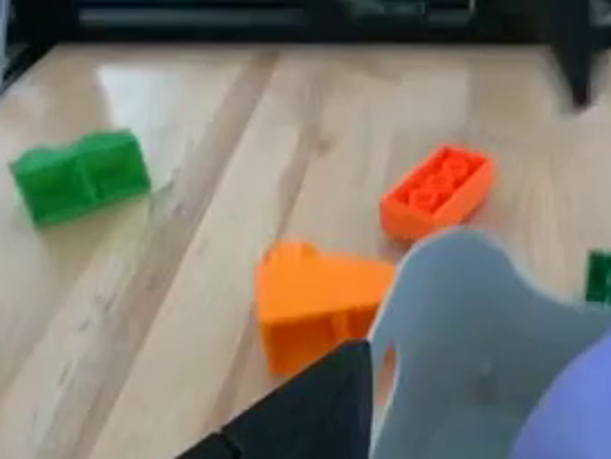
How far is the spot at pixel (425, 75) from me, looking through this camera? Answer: 20.2 inches
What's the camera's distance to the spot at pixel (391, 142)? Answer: 17.4 inches
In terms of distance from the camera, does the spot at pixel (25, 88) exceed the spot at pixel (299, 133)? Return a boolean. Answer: true
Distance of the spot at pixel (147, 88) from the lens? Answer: 21.0 inches
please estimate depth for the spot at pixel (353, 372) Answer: 3.6 inches
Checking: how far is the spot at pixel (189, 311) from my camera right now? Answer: 13.4 inches
